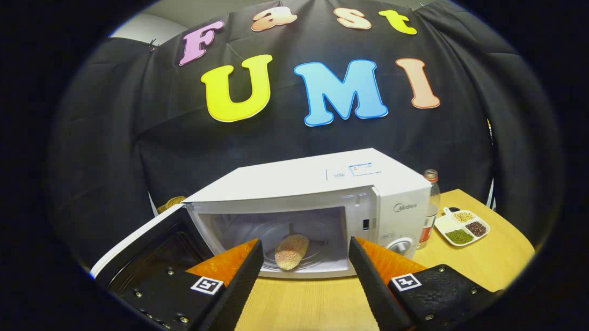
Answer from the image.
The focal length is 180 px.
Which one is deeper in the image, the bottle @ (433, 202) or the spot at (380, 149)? the spot at (380, 149)
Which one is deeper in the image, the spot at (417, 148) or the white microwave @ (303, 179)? the spot at (417, 148)
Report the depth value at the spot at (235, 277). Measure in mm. 78 mm
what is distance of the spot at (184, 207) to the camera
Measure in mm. 252 mm
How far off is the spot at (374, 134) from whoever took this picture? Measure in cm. 60.9 cm
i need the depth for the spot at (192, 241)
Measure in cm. 24.3 cm
